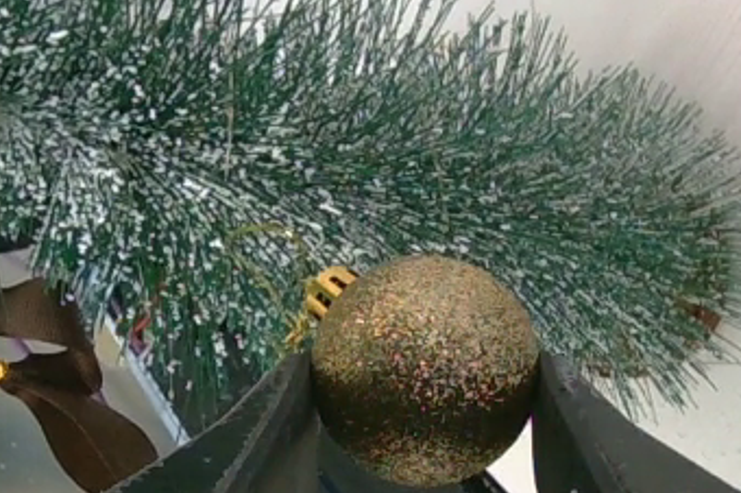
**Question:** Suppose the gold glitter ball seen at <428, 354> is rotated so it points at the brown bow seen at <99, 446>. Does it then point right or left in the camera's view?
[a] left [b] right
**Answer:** [a]

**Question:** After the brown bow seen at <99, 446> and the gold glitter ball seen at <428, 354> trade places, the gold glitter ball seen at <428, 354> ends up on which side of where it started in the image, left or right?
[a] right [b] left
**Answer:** [b]

